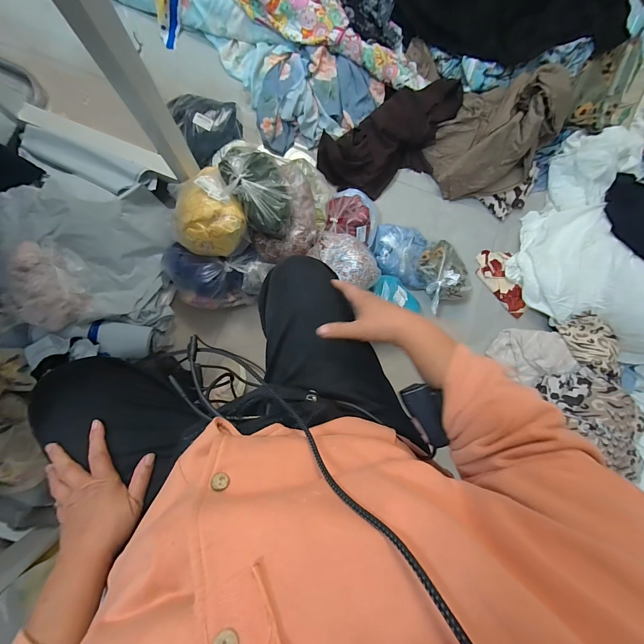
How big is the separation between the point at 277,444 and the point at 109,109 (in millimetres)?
1238

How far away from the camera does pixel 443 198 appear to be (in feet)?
3.42

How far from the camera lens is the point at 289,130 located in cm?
97.5

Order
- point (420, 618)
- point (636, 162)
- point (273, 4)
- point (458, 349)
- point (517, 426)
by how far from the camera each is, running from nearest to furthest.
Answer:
point (420, 618), point (517, 426), point (458, 349), point (273, 4), point (636, 162)

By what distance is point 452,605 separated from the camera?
0.17m

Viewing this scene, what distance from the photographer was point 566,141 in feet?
3.33

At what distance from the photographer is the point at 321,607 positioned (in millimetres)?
186

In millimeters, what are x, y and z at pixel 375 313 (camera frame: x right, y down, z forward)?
(69, -11, 405)

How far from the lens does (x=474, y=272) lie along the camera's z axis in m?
1.03

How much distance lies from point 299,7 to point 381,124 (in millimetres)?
382

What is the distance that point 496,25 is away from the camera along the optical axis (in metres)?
0.88

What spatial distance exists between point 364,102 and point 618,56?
0.80m

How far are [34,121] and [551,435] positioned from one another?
4.175 feet

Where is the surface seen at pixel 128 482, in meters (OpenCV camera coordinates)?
(-0.253, 0.210, 0.409)

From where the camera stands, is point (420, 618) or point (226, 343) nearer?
point (420, 618)

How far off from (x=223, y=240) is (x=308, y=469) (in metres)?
0.62

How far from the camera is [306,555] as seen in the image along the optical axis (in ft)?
0.67

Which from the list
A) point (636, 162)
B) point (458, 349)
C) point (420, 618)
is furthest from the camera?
point (636, 162)

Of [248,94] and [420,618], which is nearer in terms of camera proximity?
[420,618]

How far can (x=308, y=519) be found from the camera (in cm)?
21.9

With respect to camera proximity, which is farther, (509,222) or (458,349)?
(509,222)

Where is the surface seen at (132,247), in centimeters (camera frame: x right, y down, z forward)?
(-50.9, -20.0, 84.0)

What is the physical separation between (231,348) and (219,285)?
219 mm
